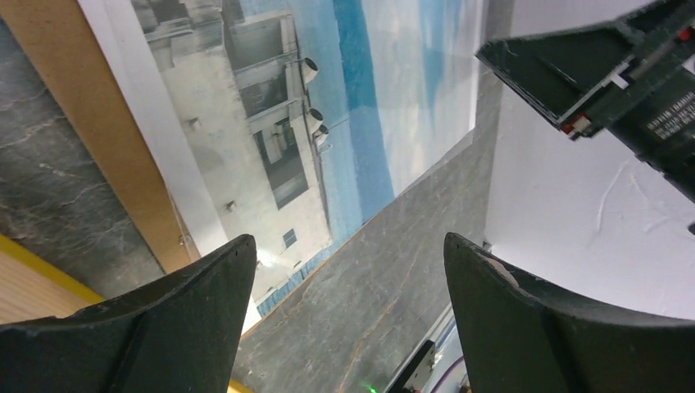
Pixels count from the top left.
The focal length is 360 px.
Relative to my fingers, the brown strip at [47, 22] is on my left.
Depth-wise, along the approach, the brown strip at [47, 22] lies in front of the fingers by 0.9 inches.
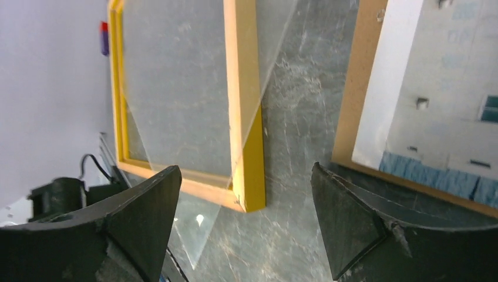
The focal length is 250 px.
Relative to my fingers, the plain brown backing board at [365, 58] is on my right.
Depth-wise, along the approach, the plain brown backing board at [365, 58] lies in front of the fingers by 1.2 inches.
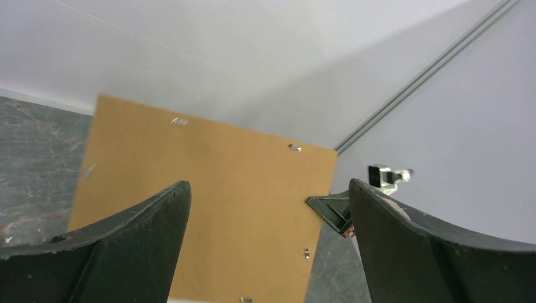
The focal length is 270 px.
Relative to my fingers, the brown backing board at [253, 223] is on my left.
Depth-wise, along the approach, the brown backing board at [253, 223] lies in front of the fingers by 4.8 inches.
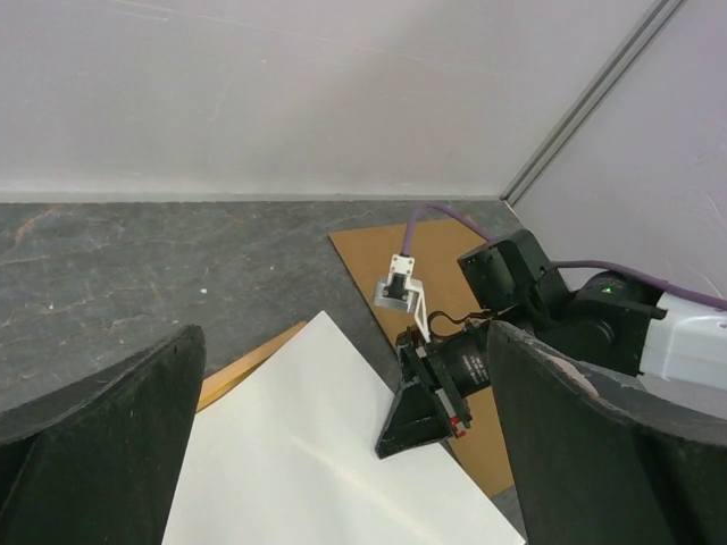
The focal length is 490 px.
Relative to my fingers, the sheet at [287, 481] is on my left.
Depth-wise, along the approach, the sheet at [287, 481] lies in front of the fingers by 2.7 inches.
